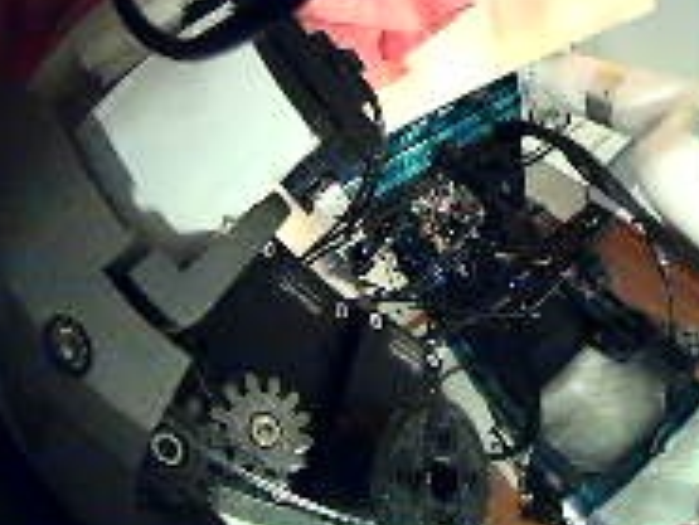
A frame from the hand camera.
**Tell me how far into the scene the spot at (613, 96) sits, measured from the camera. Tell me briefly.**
About 20.0 centimetres from the camera.

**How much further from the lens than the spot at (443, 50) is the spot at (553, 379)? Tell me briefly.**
32.8 centimetres.

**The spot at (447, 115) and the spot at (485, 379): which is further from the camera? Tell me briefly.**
the spot at (485, 379)

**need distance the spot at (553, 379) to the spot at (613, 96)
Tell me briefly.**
Straight line: 63.4 centimetres.

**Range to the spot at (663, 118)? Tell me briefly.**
Roughly 15.5 centimetres from the viewpoint.

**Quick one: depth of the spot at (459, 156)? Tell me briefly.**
Looks like 39.5 centimetres.

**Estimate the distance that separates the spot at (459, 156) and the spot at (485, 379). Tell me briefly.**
That's roughly 52.2 centimetres.

